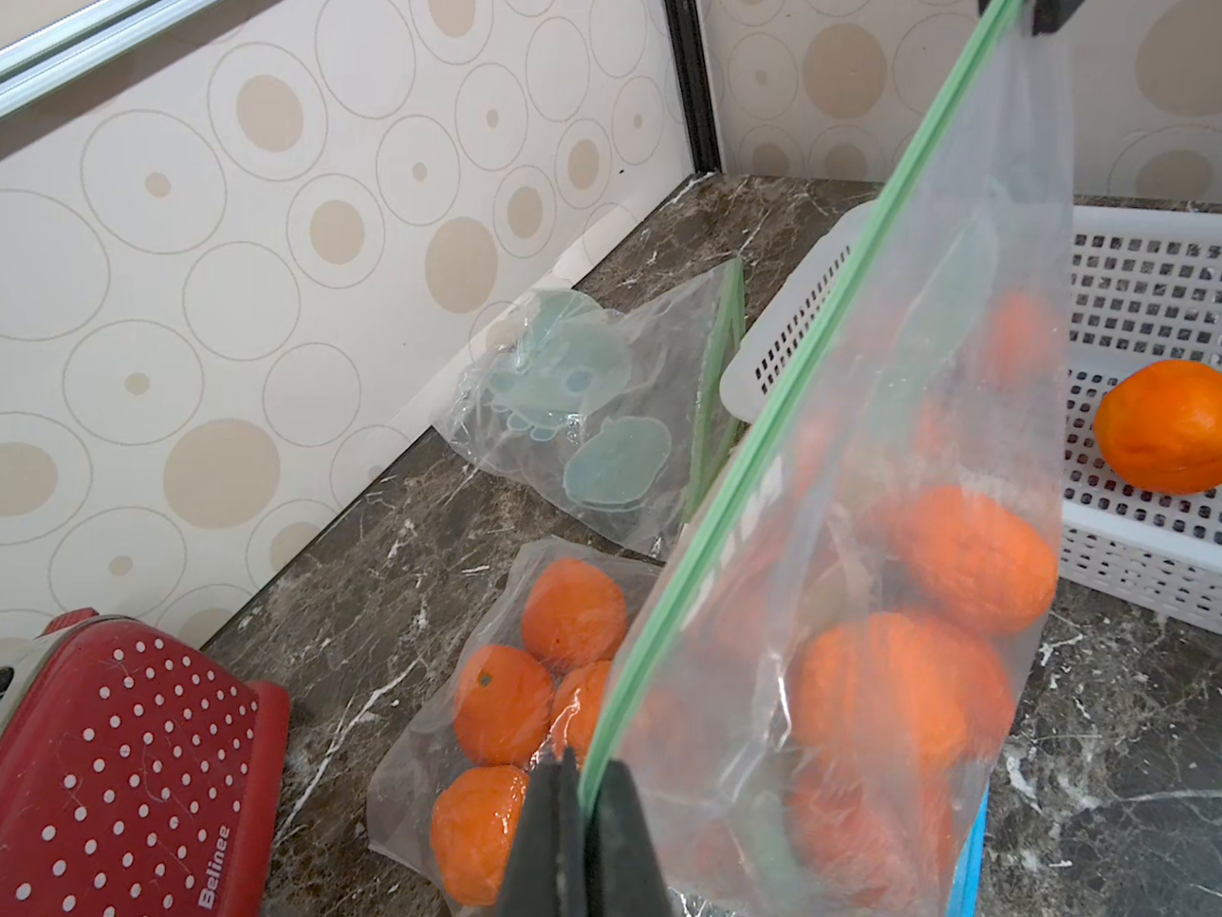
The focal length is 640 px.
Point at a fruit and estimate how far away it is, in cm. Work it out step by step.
Pixel: (506, 686)
Edge pixels: (456, 701), (549, 710)
Apparent span = √((549 − 456)² + (710 − 701)²) = 93 px
Actual span ≈ 5.9 cm
Distance = focal length × actual span ÷ apparent span = 640 × 5.9 ÷ 93 = 40.6 cm
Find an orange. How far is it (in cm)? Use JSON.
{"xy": [1176, 421], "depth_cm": 37.3}
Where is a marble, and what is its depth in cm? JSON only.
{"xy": [1183, 781], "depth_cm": 32.2}
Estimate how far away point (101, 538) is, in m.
0.566
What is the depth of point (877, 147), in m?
0.808
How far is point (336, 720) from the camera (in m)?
0.510
